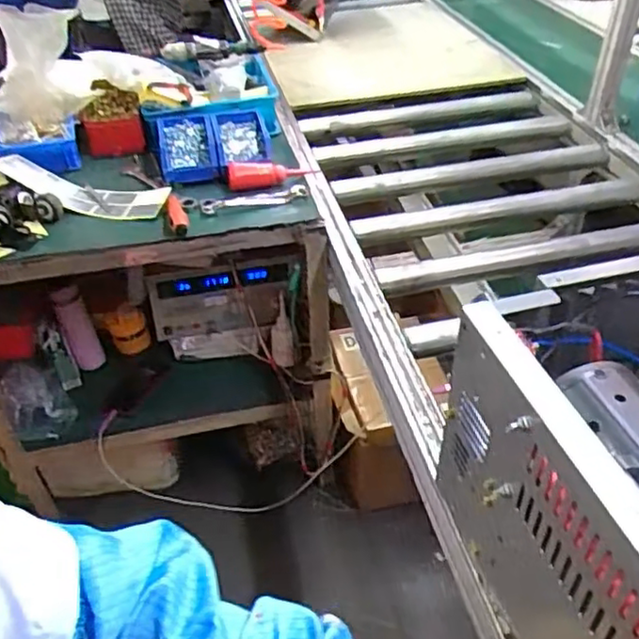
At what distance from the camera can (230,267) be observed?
132.7cm

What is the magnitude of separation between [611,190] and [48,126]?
1.043 m

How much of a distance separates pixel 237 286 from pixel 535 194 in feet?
2.012

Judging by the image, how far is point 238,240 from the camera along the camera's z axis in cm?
106.4

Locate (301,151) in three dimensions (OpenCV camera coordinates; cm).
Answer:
(-3.7, -34.7, 135.1)

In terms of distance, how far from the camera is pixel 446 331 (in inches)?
36.95

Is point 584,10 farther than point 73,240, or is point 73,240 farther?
point 584,10

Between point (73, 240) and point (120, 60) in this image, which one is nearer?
point (73, 240)

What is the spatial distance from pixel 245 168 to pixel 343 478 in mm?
794

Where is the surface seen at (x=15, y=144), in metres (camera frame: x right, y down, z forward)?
(-0.536, -0.308, 1.150)

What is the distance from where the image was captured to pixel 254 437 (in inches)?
57.63

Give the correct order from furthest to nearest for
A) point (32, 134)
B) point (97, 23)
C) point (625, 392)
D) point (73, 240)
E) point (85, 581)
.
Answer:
point (97, 23), point (32, 134), point (73, 240), point (625, 392), point (85, 581)

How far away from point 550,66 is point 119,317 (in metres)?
1.287

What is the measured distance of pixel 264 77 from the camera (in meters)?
1.338

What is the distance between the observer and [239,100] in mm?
1227

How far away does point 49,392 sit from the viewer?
1.304 m

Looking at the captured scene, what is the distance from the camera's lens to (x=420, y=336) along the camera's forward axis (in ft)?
3.119

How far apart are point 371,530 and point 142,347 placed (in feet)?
2.229

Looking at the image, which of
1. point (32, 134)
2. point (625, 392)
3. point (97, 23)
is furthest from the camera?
point (97, 23)

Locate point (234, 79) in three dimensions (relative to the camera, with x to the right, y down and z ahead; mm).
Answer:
(-170, -481, 1314)

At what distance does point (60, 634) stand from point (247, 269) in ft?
3.541

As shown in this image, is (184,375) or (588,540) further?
(184,375)

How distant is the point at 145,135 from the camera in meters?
1.203
